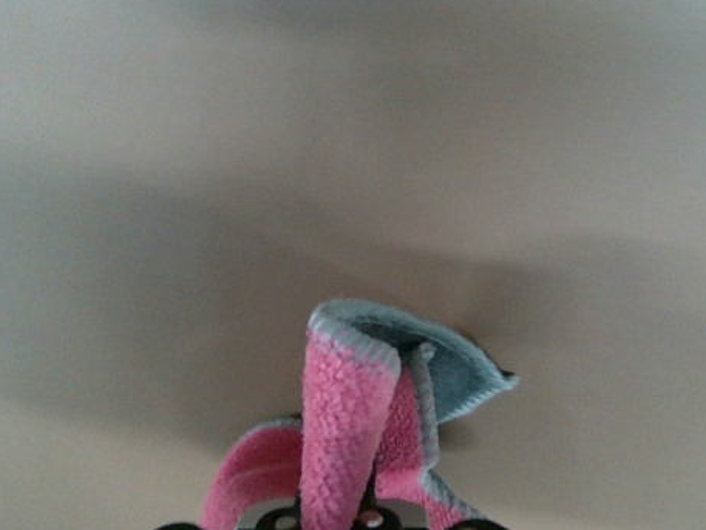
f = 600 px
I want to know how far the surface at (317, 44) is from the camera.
About 6 inches.
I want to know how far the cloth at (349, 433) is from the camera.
About 5 inches.
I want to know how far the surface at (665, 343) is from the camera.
About 7 inches.
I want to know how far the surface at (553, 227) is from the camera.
About 6 inches.
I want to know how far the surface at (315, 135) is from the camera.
About 7 inches.
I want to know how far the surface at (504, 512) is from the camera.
About 9 inches.
